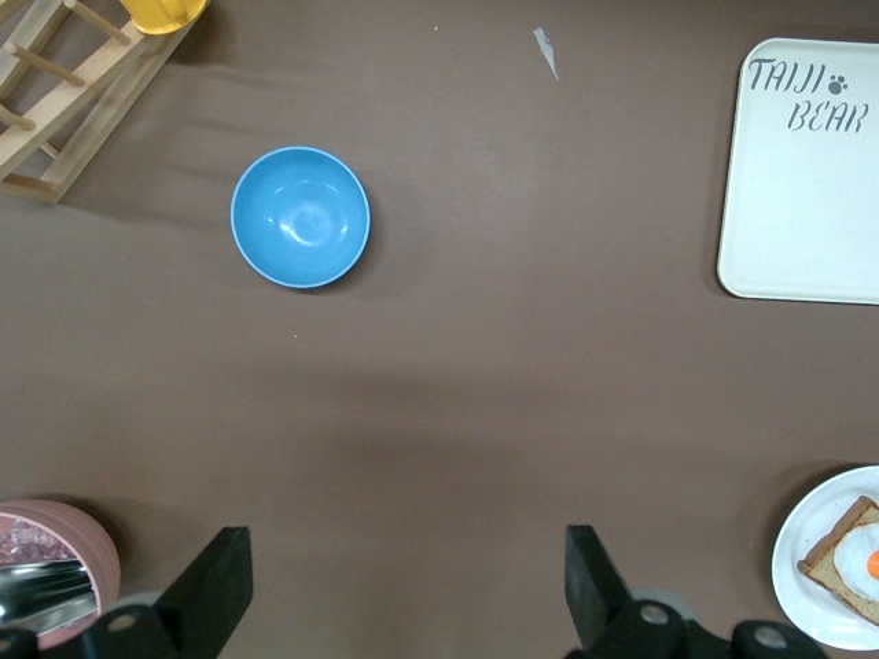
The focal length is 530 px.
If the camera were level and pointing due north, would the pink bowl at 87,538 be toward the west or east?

west

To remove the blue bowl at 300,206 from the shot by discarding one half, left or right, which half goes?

left

